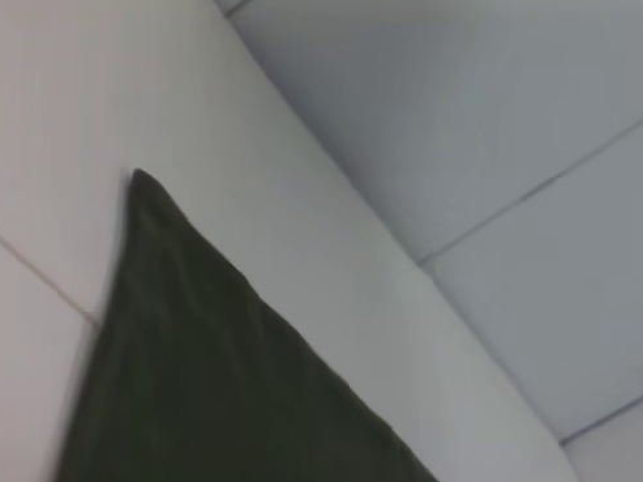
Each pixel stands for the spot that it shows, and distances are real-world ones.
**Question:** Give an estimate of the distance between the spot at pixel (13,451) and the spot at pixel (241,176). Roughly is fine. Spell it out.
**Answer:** three hundred forty-nine millimetres

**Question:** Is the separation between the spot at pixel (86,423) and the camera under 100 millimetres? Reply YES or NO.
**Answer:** NO

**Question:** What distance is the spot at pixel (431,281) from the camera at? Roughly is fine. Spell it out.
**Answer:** nine hundred eighty-seven millimetres

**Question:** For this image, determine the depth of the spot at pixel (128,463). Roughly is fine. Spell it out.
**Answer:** two hundred sixty-eight millimetres

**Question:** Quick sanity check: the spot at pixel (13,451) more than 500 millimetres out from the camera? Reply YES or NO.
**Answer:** NO

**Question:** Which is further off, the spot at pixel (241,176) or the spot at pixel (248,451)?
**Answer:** the spot at pixel (241,176)

